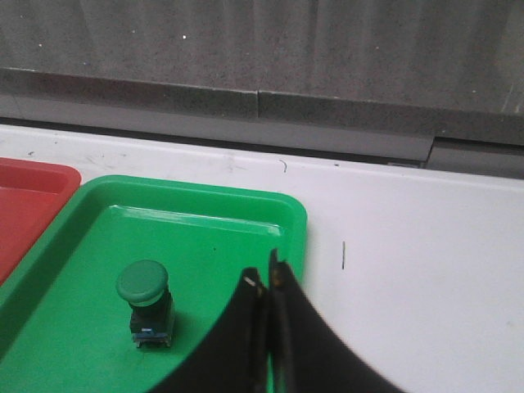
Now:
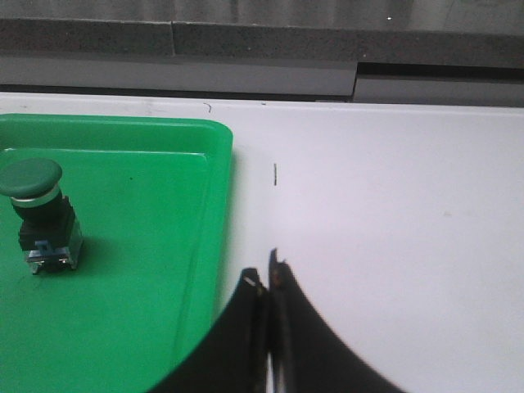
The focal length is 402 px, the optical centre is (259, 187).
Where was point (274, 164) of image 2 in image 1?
[343, 242]
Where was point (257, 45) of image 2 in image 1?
[336, 115]
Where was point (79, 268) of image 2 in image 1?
[173, 345]
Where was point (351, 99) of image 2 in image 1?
[425, 164]
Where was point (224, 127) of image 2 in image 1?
[300, 205]
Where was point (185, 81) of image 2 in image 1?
[264, 138]
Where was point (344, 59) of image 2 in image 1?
[422, 132]
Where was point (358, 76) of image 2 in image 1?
[434, 145]
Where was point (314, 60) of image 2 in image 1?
[391, 131]
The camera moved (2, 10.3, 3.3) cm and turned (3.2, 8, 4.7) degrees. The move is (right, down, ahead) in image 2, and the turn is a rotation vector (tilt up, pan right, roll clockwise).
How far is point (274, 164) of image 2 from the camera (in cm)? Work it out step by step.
Match in image 1: (343, 242)
Lens distortion: small
Without the rotation = (343, 242) rotated by (-3.2, -8, -4.7) degrees = (291, 259)
Shift in y = 259 - 164 = 95 px
Pixels from centre = 259 - 187 = 72 px
Depth = (focal length * move down - pixels from centre * move ahead) / shift = (402 * 10.3 - 72 * 3.3) / 95 = (4140.6 - 237.6) / 95 = 3903 / 95 = 41.1 cm
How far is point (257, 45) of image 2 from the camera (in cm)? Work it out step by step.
Match in image 1: (336, 115)
Lens distortion: small
Without the rotation = (336, 115) rotated by (-3.2, -8, -4.7) degrees = (274, 135)
Shift in y = 135 - 45 = 90 px
Pixels from centre = 135 - 187 = -52 px
Depth = (focal length * move down - pixels from centre * move ahead) / shift = (402 * 10.3 - (-52) * 3.3) / 90 = (4140.6 - (-171.6)) / 90 = 4312.2 / 90 = 47.9 cm
